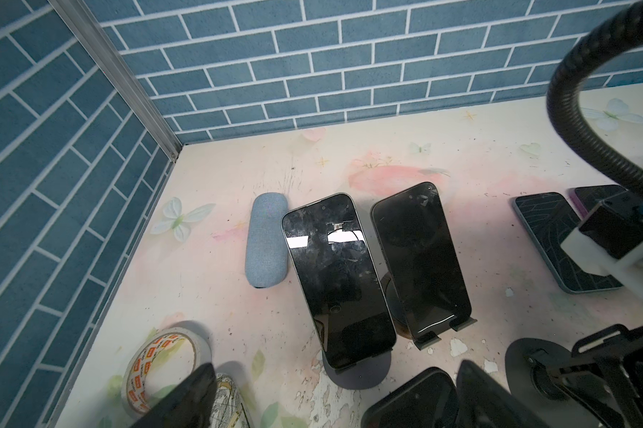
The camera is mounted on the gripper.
Suppose the image is cut down the middle and the two halves trade places. Would the tape roll then sit in the left-hand half? no
Which side of the dark phone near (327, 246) is the tape roll on, right or left? left
